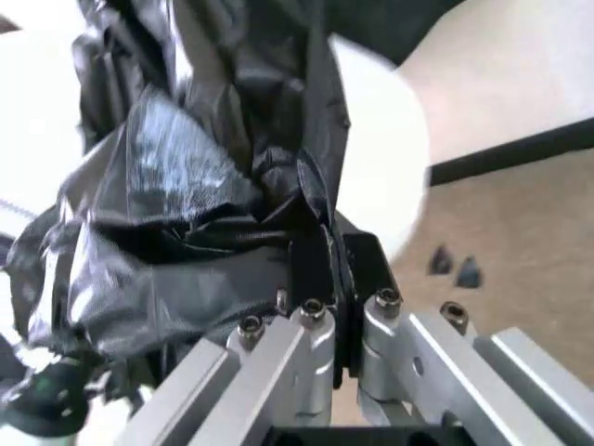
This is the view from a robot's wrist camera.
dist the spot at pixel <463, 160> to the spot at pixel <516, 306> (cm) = 22.0
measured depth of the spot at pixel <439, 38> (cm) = 41.0
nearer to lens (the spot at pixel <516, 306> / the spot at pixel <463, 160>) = spot at pixel <516, 306>
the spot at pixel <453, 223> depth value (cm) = 61.2
